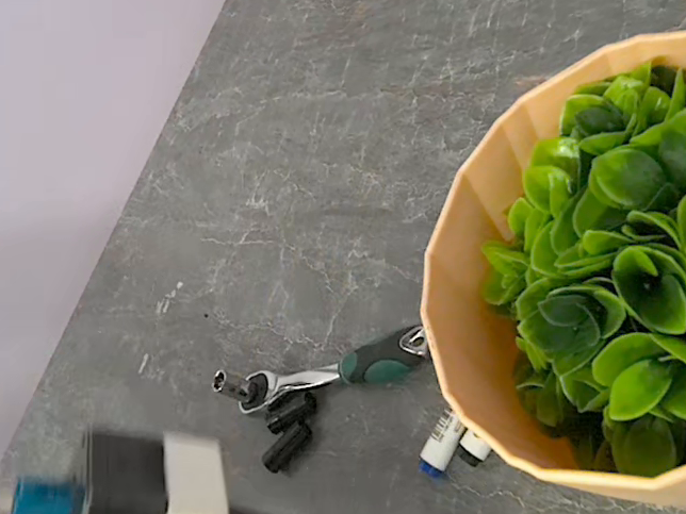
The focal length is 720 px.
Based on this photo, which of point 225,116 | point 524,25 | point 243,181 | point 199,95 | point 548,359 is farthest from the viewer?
point 199,95

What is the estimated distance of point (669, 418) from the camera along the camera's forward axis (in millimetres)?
207

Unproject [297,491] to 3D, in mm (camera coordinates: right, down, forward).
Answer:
(-28, 135, 430)

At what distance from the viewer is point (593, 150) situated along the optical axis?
0.756 ft

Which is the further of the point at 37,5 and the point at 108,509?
the point at 37,5

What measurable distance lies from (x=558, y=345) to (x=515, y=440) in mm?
32

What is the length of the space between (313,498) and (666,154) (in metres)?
0.28

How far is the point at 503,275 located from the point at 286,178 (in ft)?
1.02

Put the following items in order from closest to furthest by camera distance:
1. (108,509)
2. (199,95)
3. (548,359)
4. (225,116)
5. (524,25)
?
1. (108,509)
2. (548,359)
3. (524,25)
4. (225,116)
5. (199,95)

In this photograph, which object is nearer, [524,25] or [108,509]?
[108,509]

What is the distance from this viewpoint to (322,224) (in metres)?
0.51

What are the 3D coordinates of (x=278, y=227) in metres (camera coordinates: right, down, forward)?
(-0.049, -0.020, 0.541)

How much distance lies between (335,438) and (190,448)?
0.20 metres

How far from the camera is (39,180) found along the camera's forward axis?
0.70 m

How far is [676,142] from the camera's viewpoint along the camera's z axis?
0.699 ft

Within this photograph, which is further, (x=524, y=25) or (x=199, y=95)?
(x=199, y=95)

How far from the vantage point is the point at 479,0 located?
1.588 ft

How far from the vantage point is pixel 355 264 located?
1.547ft

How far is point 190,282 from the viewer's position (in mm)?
596

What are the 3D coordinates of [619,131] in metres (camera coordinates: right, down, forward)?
(0.090, -0.037, 0.239)

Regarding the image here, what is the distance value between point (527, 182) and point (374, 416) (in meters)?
0.20

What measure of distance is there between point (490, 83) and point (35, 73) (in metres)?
0.45

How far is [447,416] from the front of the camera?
0.37 m
